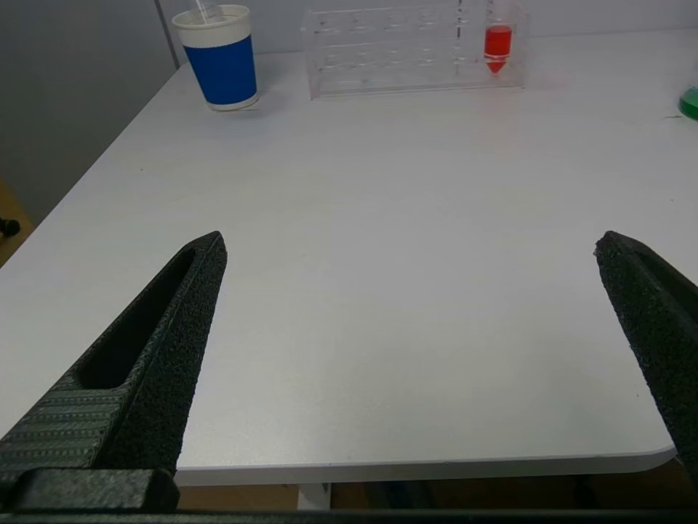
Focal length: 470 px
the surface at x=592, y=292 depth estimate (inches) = 10.8
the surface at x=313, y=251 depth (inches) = 13.0
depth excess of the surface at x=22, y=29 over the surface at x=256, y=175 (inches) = 11.3
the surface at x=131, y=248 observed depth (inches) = 13.9
